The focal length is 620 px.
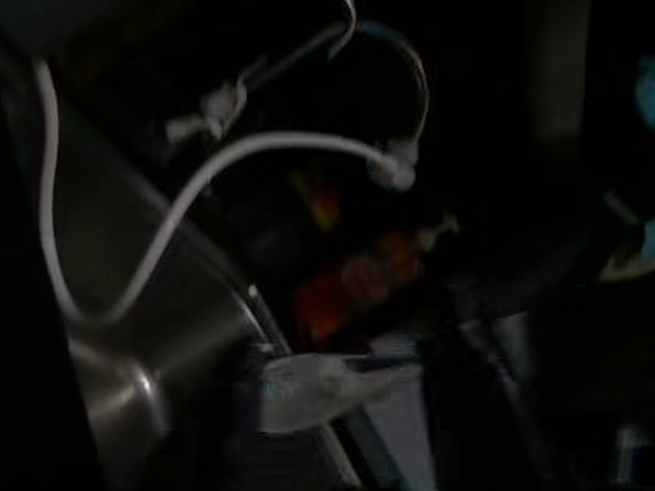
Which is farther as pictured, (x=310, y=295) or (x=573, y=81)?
(x=310, y=295)

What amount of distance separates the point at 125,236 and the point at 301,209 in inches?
10.32

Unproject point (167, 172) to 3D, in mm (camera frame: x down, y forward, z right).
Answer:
(-73, 619, -162)

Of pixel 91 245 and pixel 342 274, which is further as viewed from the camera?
pixel 342 274

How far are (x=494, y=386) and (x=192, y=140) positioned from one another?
55.5cm

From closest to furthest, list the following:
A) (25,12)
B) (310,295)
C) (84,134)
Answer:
1. (25,12)
2. (84,134)
3. (310,295)

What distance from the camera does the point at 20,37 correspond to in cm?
39.9

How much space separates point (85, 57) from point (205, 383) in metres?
0.47

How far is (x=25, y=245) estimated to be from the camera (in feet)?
0.82

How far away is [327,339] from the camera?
2.813 feet

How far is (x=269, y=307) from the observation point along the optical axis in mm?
800

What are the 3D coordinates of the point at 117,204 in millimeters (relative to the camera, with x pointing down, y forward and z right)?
(-37, 555, -192)

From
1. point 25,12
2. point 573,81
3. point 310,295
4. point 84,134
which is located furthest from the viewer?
point 310,295

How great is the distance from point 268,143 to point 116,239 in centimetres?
17.8

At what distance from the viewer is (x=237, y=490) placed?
3.18 inches

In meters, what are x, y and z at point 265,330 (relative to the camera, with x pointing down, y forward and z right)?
(0.105, 0.753, -0.078)

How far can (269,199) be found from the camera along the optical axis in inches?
31.10

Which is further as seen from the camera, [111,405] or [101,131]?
[111,405]

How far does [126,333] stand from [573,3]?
576 millimetres

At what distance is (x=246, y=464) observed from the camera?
88mm

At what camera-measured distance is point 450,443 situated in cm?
9.8

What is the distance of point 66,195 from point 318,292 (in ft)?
1.32

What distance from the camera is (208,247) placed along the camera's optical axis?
0.69 meters
